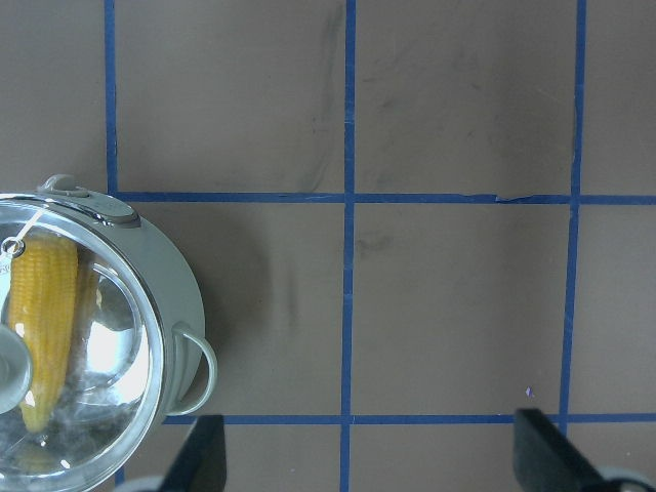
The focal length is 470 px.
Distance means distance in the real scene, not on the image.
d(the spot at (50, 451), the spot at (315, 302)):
0.26 metres
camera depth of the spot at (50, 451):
0.38 metres
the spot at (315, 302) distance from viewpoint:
0.49 metres
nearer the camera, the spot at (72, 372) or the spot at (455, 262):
the spot at (72, 372)
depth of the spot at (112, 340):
0.44 metres
